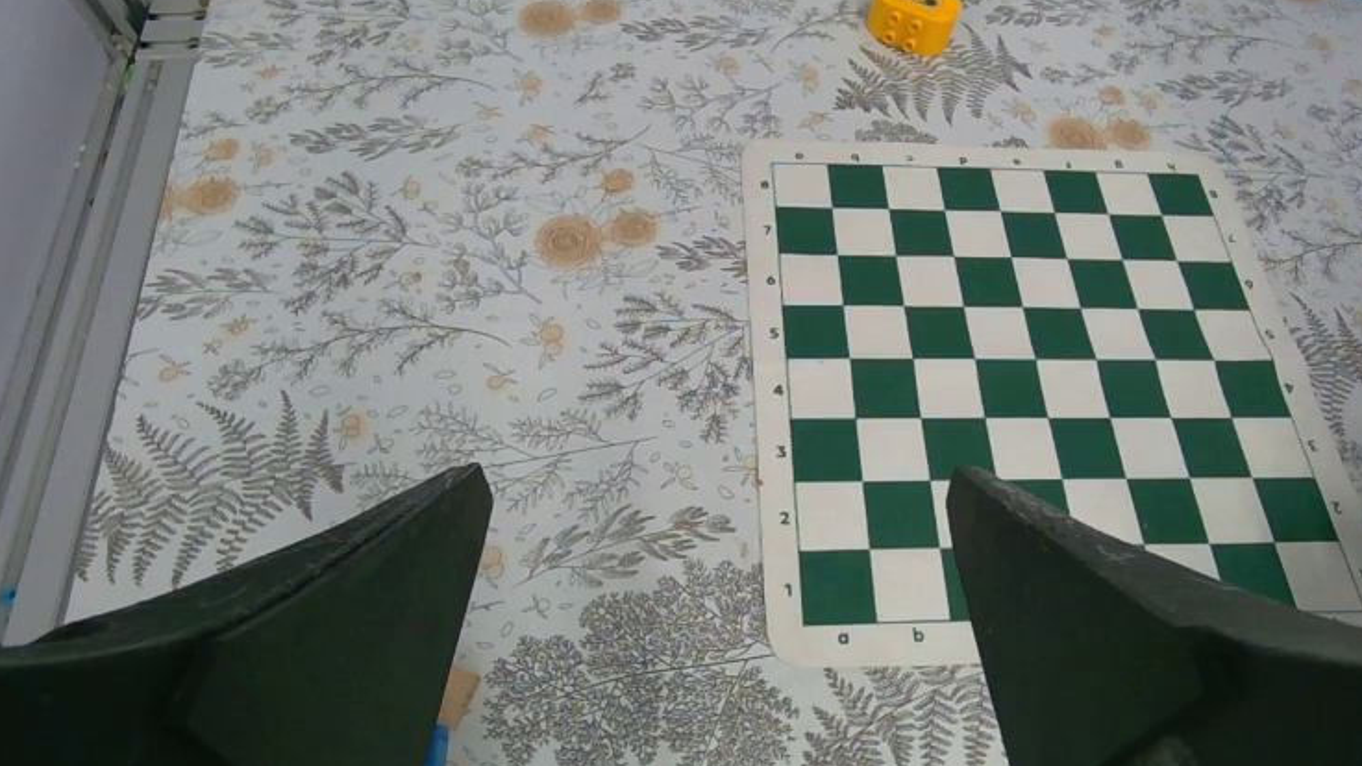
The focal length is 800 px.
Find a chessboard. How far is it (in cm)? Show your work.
Location: (1016, 319)
Edge pixels: (756, 408), (1307, 378)
Apparent size = sqrt((1307 - 756)^2 + (408 - 378)^2) = 552 px
Real size ≈ 33.4 cm
Depth = focal length * real size / apparent size = 800 * 33.4 / 552 = 48.4 cm
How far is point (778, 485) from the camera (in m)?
0.420
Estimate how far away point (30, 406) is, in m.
0.433
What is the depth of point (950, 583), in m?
0.402
